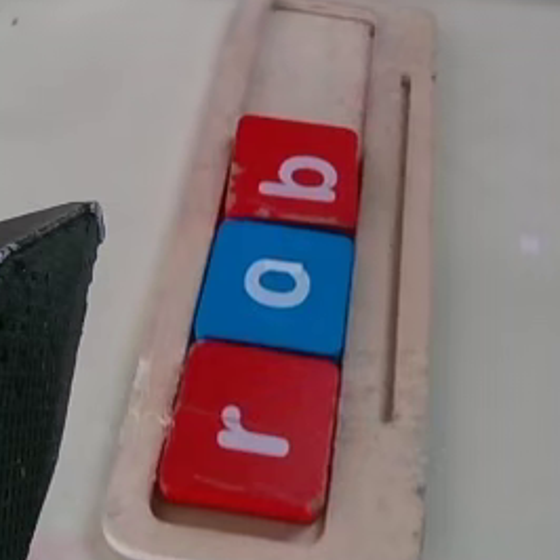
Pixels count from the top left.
Question: Suppose the right arm holds the wooden tray @ (308, 60) and the left arm holds the blue block @ (276, 285), each across its width. Which arm has its fingers farther apart, right arm or left arm?
a) left arm
b) right arm
Answer: b

Question: Which would use up more space in a suitcase: the blue block @ (276, 285) or the wooden tray @ (308, 60)?
a) the wooden tray
b) the blue block
Answer: a

